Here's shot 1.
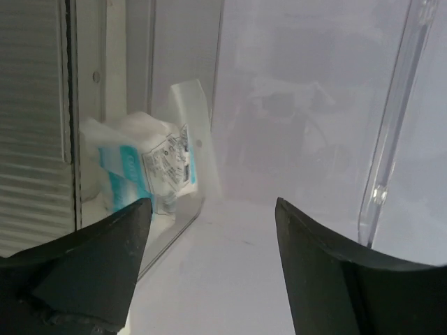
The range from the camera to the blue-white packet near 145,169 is 16 centimeters.
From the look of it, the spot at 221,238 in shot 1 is 25 centimeters from the camera.
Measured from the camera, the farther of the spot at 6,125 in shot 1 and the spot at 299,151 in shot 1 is the spot at 299,151 in shot 1.
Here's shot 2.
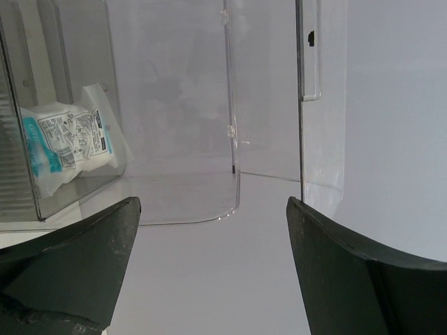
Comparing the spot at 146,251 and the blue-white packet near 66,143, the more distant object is the spot at 146,251.
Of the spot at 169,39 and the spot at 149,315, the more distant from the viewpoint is the spot at 149,315.
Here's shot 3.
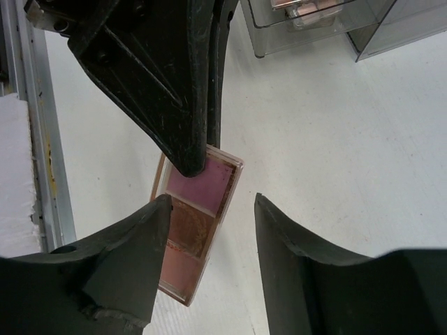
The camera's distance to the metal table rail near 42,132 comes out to 34 centimeters.
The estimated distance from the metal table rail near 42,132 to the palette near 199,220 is 29 centimeters.
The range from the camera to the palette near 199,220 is 16 centimeters.
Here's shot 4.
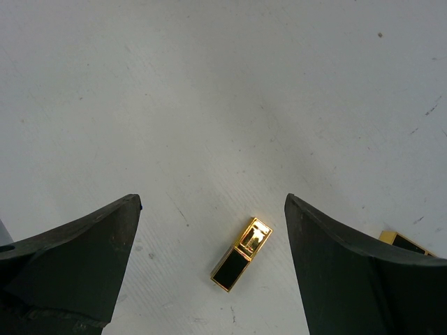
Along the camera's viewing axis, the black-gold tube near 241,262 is 26 centimeters out.
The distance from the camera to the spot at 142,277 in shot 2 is 51 centimeters.
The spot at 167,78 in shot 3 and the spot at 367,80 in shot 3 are 30 centimeters apart.
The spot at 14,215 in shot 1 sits 11 centimeters from the camera.
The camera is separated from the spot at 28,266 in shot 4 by 7 centimeters.
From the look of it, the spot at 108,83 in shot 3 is 13 centimeters from the camera.
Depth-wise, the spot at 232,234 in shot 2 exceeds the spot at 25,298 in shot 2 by 41 centimeters.
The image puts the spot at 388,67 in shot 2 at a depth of 35 centimeters.
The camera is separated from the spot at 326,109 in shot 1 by 23 centimeters.
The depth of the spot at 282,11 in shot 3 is 29 centimeters.
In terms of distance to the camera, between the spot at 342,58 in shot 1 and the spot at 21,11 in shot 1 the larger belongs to the spot at 342,58 in shot 1.
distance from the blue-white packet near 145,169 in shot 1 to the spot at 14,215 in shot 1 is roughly 7 centimeters
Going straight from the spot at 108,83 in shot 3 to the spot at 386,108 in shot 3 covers 32 centimeters.
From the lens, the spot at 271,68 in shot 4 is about 32 centimeters away.
